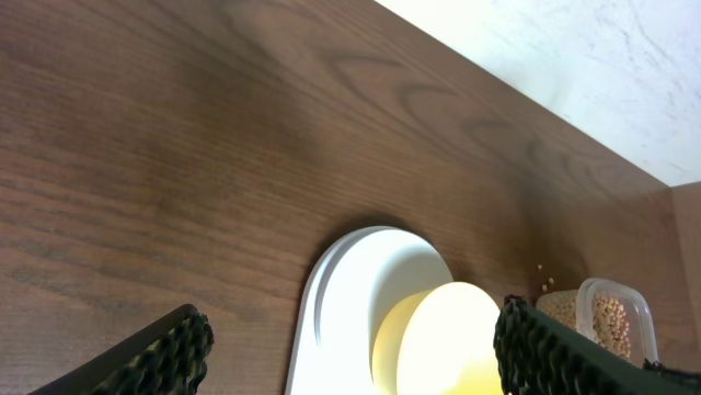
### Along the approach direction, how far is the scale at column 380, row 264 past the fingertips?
Estimated 6 in.

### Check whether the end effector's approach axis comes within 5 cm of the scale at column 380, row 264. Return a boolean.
False

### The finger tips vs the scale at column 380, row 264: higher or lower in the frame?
The finger tips are lower in the frame.

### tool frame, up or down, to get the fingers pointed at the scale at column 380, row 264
Move the gripper down.

